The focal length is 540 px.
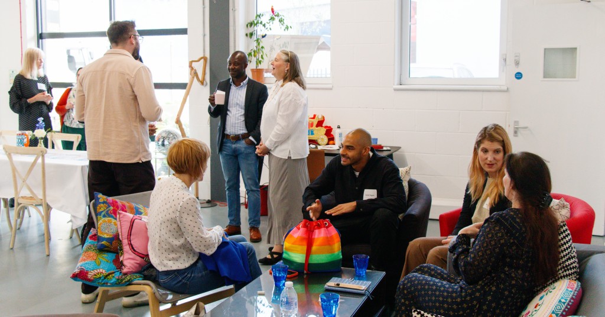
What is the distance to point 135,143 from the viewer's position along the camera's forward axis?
10.6ft

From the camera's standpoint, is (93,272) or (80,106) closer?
(93,272)

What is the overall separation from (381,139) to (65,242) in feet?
10.2

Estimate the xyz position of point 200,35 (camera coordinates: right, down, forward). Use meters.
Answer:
(-1.17, -1.40, 6.16)

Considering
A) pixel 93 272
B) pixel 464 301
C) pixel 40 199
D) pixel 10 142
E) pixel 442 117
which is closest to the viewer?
pixel 464 301

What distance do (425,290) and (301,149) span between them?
205 centimetres

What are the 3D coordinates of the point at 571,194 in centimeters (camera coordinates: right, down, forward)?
(234, 32, 469)

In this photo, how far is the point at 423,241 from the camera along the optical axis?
282cm

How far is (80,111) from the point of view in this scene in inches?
132

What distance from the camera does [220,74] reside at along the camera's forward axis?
19.9ft

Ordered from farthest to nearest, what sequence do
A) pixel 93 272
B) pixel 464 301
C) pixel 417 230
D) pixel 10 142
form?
pixel 10 142 > pixel 417 230 > pixel 93 272 > pixel 464 301

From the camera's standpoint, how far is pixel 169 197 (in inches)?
96.0

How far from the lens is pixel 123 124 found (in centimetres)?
322

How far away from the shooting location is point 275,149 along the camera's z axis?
4.05 metres

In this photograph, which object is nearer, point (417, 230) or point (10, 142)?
point (417, 230)

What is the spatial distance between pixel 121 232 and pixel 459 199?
3.63 meters

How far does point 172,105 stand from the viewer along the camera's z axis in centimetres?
690

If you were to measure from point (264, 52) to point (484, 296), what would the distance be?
459 cm

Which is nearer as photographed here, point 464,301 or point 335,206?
point 464,301

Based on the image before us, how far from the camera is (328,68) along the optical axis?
5840 millimetres

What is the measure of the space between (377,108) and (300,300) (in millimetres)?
3514

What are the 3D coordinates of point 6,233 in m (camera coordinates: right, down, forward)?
(-2.66, 0.68, 4.84)

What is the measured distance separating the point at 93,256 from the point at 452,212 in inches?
78.7
